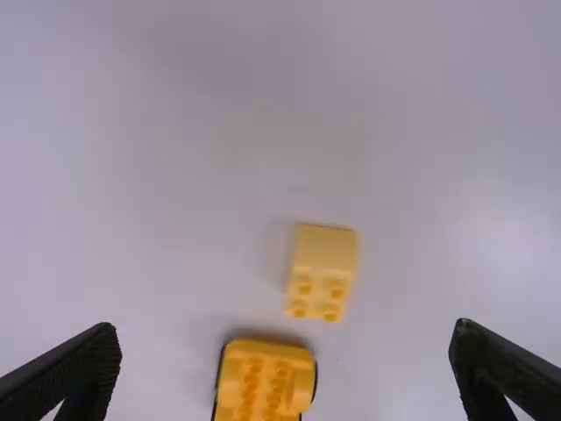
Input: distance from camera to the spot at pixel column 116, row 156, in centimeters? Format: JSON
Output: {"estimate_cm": 16.3}
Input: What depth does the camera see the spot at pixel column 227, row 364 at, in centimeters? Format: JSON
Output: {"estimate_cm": 19.5}
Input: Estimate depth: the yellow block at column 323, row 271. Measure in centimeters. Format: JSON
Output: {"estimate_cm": 16.7}
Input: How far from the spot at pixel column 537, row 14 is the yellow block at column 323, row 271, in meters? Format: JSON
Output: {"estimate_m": 0.136}
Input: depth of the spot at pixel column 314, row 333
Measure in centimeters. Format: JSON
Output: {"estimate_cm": 21.3}
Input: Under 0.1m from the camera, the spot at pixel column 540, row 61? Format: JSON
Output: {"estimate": false}
